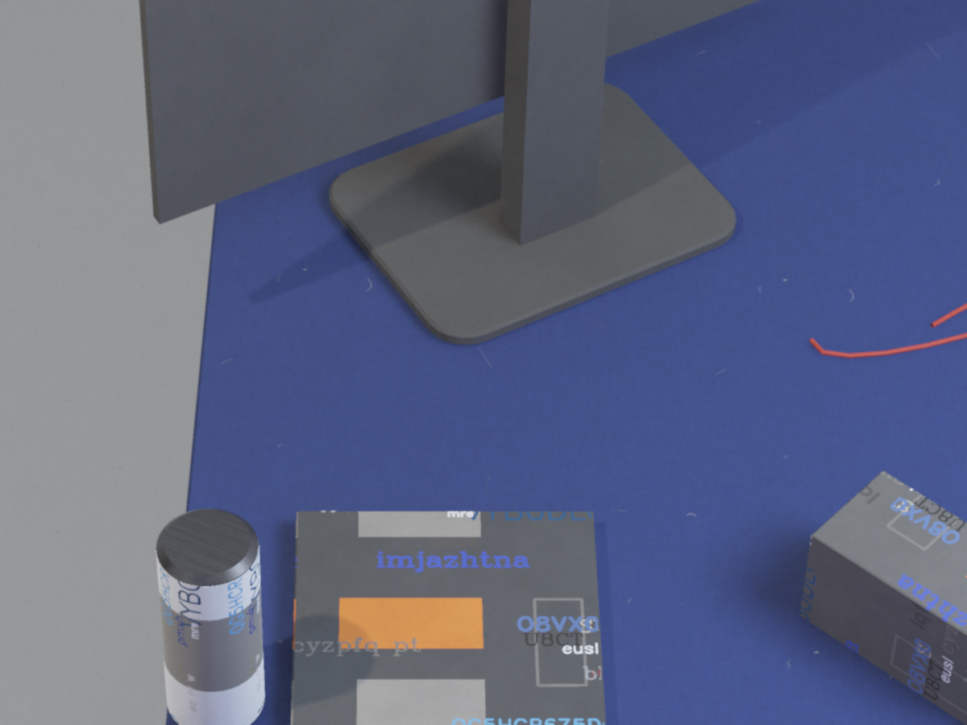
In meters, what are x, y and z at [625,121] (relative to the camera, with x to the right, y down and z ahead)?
(0.092, -0.156, 2.100)

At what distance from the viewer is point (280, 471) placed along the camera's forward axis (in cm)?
189.0

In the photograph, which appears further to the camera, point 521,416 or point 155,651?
point 155,651

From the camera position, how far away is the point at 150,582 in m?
3.017

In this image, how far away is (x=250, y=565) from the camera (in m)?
1.668

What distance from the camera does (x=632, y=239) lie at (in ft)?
6.632

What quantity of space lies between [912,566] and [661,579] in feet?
0.510

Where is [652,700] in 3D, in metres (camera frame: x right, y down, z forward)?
(0.093, 0.186, 1.778)

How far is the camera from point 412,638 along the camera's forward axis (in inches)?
70.37

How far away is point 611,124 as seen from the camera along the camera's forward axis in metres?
2.097

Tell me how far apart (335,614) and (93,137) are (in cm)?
172.7

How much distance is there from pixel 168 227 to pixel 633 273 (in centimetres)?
141.9

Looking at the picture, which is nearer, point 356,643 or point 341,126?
point 356,643

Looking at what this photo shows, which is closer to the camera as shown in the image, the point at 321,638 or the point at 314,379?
the point at 321,638

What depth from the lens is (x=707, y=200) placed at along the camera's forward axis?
80.63 inches

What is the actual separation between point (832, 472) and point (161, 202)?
42.2 cm

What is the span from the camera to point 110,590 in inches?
118.45
